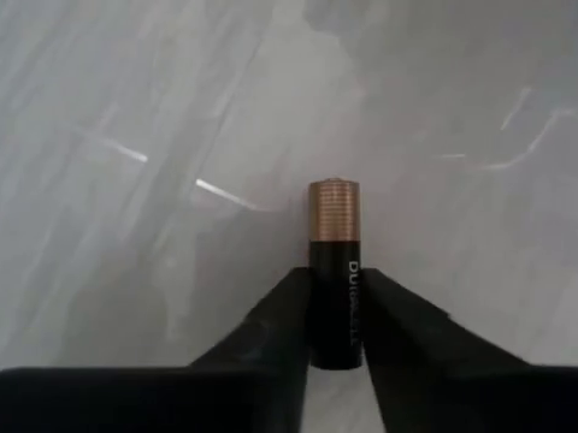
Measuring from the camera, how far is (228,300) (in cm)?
10.4

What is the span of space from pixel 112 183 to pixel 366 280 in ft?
0.23

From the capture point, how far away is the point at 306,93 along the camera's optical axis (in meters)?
0.11

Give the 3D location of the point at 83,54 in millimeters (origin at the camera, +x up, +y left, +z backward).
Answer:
(44, 56, -107)

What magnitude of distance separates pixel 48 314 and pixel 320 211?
7.5 centimetres

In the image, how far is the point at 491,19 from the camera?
11.7 centimetres

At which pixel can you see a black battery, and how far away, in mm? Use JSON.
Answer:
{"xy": [335, 271], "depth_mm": 92}

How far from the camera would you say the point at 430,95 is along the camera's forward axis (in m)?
0.11

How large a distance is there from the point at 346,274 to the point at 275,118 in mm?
48

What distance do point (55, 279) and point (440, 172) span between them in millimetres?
109

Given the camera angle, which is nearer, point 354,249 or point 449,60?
point 354,249

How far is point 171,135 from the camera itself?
107 mm

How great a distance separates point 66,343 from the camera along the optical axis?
0.10 meters

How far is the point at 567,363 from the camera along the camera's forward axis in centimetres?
10.9

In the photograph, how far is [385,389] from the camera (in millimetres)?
77

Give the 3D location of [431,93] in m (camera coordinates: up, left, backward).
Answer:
(0.036, -0.042, -0.113)
